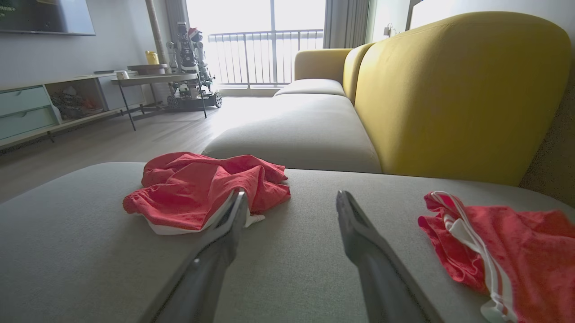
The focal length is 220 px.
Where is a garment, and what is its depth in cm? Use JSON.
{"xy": [190, 181], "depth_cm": 36.1}
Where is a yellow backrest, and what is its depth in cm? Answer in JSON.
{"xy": [462, 81], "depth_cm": 44.4}
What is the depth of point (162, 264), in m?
0.247
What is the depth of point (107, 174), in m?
0.477
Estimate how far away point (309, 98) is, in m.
1.297
